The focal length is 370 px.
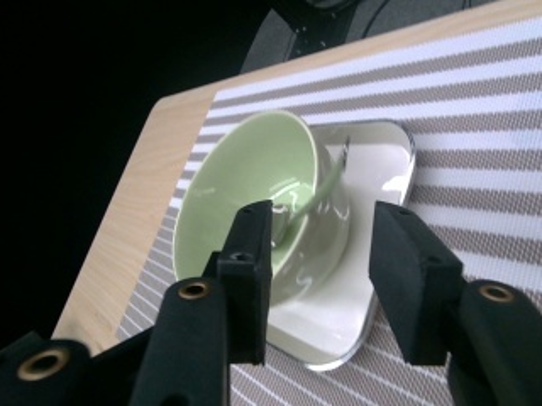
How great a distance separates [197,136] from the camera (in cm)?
44.2

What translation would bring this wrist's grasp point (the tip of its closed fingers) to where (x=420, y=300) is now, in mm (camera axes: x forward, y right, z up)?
(-40, 16, -13)

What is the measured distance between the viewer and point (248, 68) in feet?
4.992

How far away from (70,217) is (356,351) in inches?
42.53

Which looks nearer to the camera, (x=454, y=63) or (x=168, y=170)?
(x=454, y=63)

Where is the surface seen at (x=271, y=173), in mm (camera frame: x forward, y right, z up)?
(261, 1, 21)

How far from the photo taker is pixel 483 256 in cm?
17.3

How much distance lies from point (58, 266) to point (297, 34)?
1.209 m

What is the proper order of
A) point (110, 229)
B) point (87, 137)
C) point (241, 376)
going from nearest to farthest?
point (241, 376)
point (110, 229)
point (87, 137)

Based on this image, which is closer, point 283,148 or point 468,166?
point 468,166

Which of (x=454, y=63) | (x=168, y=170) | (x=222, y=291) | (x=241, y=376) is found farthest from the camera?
(x=168, y=170)

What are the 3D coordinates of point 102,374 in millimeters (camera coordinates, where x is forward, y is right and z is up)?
(62, -28, -28)

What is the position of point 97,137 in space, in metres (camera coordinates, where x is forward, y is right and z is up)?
(1.116, -0.517, 0.195)

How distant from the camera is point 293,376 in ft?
0.733

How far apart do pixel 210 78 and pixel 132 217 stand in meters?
1.017

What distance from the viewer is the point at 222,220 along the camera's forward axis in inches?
10.40

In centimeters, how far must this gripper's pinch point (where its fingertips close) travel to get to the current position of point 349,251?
12.0

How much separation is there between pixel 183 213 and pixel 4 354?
1.179 feet

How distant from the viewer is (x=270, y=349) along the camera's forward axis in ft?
0.800

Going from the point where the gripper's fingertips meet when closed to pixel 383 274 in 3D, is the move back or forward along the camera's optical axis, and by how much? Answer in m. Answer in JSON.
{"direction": "back", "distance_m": 0.019}

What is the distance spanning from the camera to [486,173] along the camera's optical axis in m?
0.186

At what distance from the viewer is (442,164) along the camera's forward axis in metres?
0.205

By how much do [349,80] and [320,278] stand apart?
0.538ft

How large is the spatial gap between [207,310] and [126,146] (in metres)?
1.212

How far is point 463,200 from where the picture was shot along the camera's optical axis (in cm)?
18.9

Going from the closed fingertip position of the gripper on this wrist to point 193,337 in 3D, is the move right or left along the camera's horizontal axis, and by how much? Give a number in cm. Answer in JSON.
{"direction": "left", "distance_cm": 2.5}

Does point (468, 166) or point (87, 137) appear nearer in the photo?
point (468, 166)
